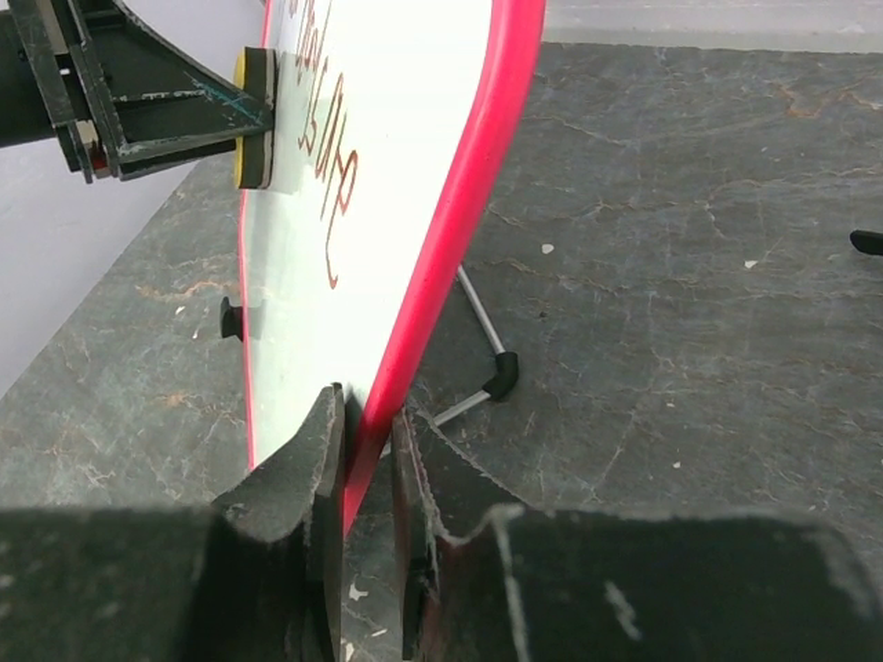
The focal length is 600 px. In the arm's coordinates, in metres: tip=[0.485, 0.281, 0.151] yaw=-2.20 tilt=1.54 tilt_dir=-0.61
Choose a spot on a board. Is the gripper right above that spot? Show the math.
Board: pixel (403, 82)
Going straight down, the gripper lands at: (371, 400)
Error right in the image ≈ 0.039 m
Error up in the image ≈ 0.035 m
Image right, in the arm's axes = (cos(yaw), sin(yaw)) = (cos(-2.20), sin(-2.20)) = (-0.589, -0.808)
Image up, in the arm's axes = (-sin(yaw), cos(yaw)) = (0.808, -0.589)
Move = error right * image right + error up * image up = 0.039 * (-0.589, -0.808) + 0.035 * (0.808, -0.589) = (0.005, -0.052) m
Goal = tip + move = (0.485, 0.281) + (0.005, -0.052) = (0.490, 0.229) m
Length of the move = sqrt(0.005^2 + (-0.052)^2) = 0.052 m
Lined up (within 0.02 m)? 0.052 >= 0.02, so no
